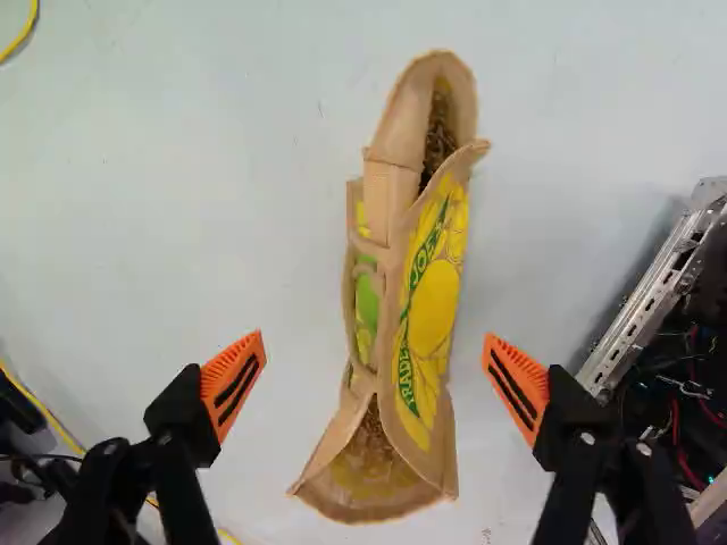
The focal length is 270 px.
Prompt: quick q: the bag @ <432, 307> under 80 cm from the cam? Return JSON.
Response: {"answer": true}

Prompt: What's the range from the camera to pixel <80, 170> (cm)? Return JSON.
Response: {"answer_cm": 56.9}

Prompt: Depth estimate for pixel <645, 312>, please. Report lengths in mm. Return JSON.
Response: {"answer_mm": 452}

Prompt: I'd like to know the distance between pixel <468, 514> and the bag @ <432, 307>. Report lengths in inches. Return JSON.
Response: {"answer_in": 24.7}

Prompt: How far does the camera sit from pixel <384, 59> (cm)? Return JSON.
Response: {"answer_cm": 45.5}

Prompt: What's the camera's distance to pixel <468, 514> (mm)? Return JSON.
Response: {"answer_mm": 681}

